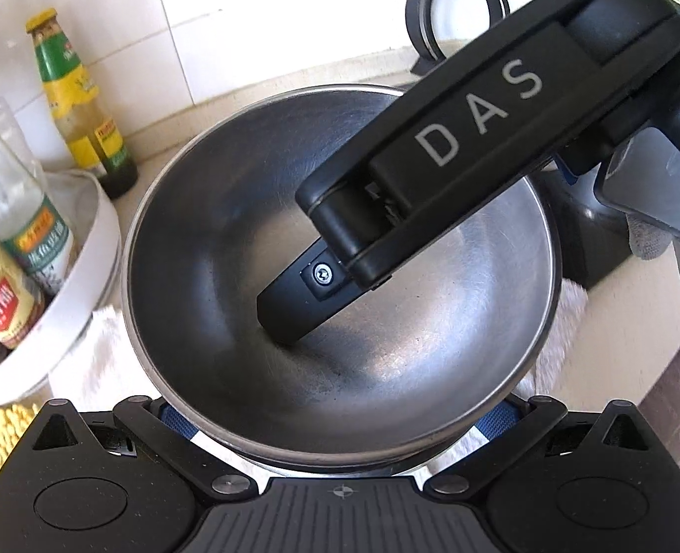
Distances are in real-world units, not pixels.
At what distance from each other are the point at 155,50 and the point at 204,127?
0.137 meters

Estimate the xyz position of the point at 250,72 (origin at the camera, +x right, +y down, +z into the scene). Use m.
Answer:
(-0.127, -0.290, 0.460)

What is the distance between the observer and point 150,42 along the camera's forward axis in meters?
0.357

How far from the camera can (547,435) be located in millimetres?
72

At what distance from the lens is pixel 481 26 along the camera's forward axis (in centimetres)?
55.5

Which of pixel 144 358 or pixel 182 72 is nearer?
pixel 144 358

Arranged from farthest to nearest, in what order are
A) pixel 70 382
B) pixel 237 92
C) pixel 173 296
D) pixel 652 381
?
pixel 237 92
pixel 70 382
pixel 652 381
pixel 173 296

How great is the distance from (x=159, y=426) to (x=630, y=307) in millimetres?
341

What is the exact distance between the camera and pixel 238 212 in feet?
0.407

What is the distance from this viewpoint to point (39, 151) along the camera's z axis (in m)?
0.355

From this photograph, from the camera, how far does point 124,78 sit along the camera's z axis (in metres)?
0.369

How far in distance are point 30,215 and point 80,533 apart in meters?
0.274

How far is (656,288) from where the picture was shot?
10.02 inches

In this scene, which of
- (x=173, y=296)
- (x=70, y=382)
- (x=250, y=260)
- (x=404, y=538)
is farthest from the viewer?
(x=70, y=382)

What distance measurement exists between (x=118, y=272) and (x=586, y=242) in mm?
449

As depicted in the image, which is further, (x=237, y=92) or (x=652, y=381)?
(x=237, y=92)

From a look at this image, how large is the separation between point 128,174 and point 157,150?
0.073m

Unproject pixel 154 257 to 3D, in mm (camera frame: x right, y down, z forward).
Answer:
(-53, -6, 98)

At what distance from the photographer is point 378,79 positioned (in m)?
0.539

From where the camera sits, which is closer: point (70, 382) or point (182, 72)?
point (70, 382)

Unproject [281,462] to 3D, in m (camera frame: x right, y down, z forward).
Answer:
(-0.012, 0.039, 0.071)

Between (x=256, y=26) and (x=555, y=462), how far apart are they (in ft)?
1.779

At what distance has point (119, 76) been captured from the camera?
364mm
